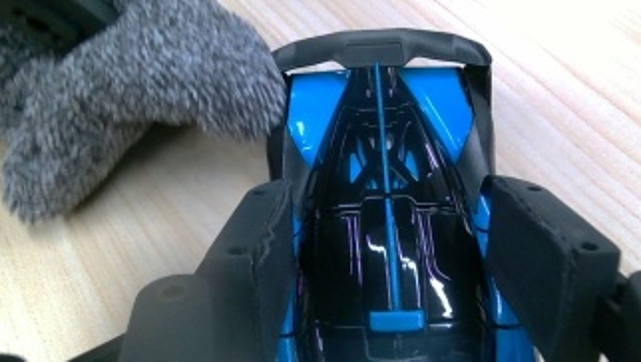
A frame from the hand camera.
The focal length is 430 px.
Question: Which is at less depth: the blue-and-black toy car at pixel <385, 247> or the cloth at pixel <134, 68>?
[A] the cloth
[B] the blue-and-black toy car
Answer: B

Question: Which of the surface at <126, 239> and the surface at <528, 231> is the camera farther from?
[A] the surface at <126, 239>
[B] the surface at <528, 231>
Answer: A

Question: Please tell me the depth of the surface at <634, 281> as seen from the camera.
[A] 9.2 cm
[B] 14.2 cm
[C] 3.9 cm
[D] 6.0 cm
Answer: D

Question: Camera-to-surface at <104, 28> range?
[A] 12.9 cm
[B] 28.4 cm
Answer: A

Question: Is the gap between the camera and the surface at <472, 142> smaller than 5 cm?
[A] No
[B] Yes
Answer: A

